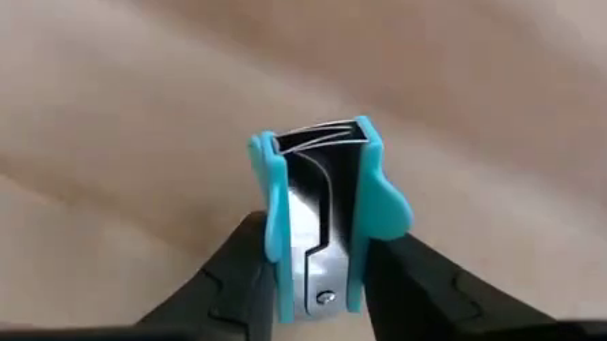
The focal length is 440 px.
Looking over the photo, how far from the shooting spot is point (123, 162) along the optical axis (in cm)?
12.0

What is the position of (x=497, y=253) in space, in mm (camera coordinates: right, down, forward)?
(64, 27, 150)

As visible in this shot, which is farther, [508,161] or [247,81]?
[508,161]

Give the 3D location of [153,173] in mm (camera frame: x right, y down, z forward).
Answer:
(-42, 1, 122)

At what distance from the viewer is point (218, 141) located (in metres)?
0.123

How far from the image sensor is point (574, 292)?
0.526 feet

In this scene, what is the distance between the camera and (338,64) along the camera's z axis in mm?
123

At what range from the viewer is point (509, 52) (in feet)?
0.429

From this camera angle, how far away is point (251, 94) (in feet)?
0.395

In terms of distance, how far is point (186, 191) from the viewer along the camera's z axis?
0.125m

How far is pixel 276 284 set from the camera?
0.094 m

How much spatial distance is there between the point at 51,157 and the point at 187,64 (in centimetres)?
4.5

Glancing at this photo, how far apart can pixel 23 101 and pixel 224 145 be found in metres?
0.054

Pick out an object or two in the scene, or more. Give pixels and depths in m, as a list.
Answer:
- teal stapler remover [323,201]: 0.098 m

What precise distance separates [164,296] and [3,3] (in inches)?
3.59

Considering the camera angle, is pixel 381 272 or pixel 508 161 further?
pixel 508 161

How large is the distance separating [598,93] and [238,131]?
0.366 ft

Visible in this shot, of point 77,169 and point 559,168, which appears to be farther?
point 559,168
